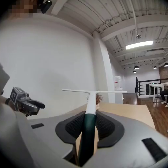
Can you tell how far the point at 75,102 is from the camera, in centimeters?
About 84.1 centimeters
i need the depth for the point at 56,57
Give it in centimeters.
About 68.3 centimeters
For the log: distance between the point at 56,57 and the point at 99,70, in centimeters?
About 99.3 centimeters
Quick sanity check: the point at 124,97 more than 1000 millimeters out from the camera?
Yes
